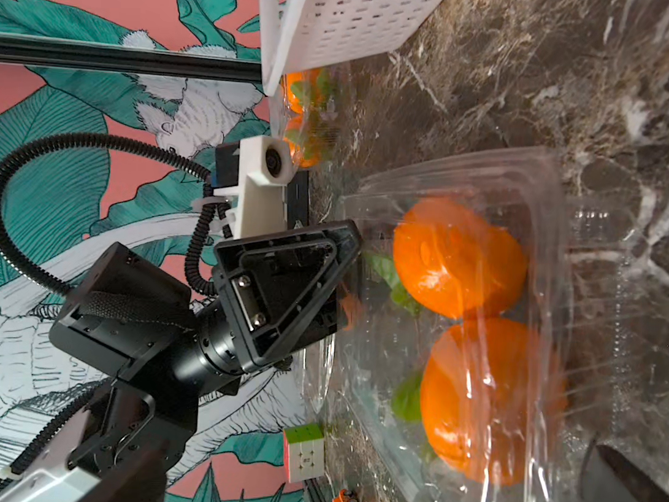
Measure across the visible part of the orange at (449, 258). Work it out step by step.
Physical size ~ 6.8 cm
Opposite edges: (396, 228), (518, 299)
Size in the image = sqrt((518 - 396)**2 + (299 - 228)**2) = 141 px
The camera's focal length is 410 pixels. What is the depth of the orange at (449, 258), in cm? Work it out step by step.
Depth = focal length * physical size / size in the image = 410 * 6.8 / 141 = 19.8 cm
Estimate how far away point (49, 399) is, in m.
0.702
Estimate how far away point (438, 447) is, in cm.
18.9
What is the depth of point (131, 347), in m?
0.258
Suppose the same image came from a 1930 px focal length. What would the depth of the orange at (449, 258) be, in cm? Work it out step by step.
Depth = focal length * physical size / size in the image = 1930 * 6.8 / 141 = 93.1 cm
